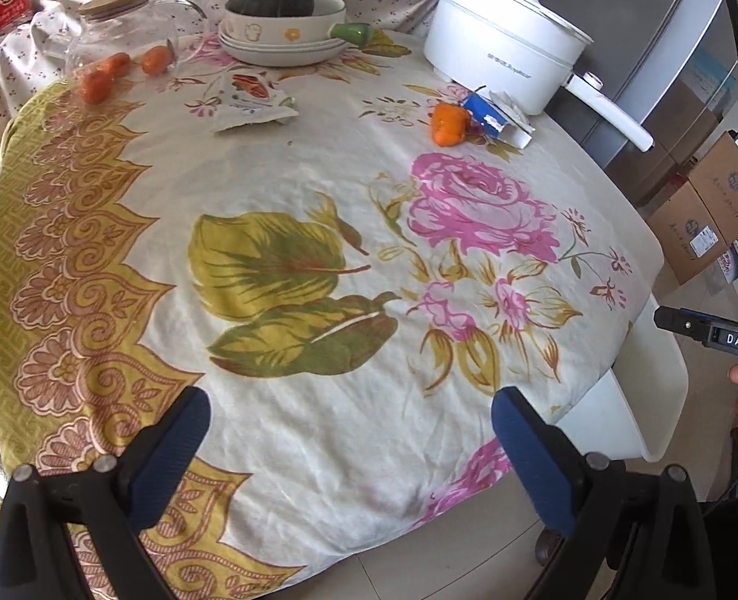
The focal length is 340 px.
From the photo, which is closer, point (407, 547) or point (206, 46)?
point (206, 46)

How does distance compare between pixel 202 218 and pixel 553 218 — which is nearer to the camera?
pixel 202 218

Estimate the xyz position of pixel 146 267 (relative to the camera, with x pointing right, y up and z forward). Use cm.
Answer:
(-14.3, 2.1, 18.5)

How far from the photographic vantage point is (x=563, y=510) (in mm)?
60

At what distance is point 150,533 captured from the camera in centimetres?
11.9

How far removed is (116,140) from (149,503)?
314 mm

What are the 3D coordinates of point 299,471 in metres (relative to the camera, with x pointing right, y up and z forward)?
(-0.036, -0.091, 0.160)

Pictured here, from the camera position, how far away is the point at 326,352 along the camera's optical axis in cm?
19.5

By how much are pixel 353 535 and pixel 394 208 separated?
0.231m

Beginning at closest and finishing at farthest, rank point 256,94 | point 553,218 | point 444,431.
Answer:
point 444,431 → point 256,94 → point 553,218

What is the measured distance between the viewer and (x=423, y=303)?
228 millimetres

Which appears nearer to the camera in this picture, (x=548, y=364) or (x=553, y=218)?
(x=548, y=364)

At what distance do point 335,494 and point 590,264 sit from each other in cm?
31.4

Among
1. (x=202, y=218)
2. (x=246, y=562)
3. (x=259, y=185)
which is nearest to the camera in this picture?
(x=246, y=562)

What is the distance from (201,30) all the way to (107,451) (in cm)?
53.0

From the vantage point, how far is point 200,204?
0.217m

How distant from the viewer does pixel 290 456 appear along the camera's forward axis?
163 mm

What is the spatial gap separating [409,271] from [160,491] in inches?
8.01

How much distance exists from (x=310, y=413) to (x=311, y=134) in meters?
0.237

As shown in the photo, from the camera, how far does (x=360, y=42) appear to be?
0.297 metres

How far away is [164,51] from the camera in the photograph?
25.9 cm

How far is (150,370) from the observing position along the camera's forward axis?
6.29 inches

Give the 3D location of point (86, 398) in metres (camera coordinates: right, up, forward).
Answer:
(-0.160, -0.058, 0.138)
